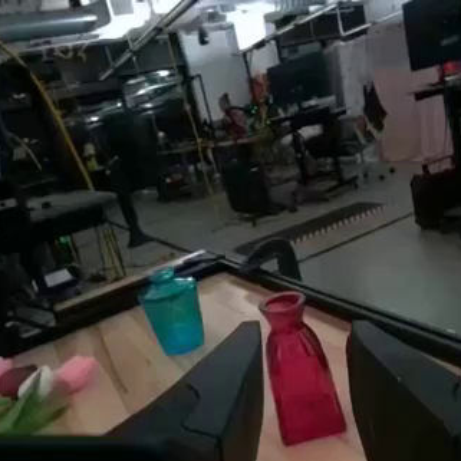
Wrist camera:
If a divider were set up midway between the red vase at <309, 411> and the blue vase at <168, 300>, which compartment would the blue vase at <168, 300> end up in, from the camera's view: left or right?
Left.
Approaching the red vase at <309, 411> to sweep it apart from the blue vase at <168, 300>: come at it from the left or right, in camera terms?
Left.
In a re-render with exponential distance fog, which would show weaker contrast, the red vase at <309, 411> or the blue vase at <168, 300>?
The blue vase.
